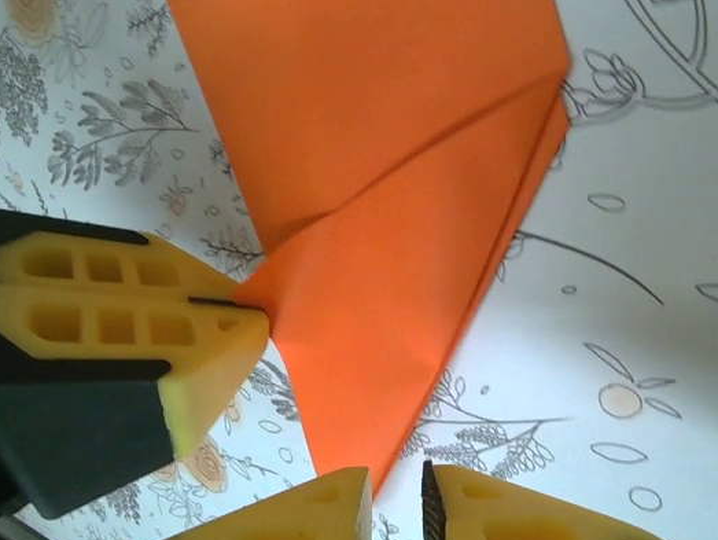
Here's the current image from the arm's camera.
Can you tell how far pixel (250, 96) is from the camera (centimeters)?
Its depth is about 15.3 cm.
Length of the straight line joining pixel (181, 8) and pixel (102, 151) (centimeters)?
About 7.4 cm, straight-line.
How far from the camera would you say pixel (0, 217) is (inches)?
Roughly 5.1 in.
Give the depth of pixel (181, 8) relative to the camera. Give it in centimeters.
I'd say 16.3 cm.
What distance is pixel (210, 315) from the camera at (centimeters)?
The camera is 13.6 cm from pixel (210, 315).
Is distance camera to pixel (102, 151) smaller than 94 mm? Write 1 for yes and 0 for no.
0
